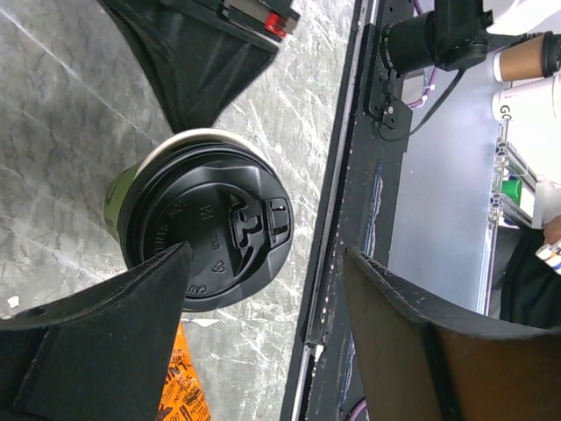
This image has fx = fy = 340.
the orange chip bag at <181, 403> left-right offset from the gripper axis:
7.0 centimetres to the left
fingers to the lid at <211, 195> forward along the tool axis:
2.2 centimetres
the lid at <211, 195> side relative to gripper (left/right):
Left
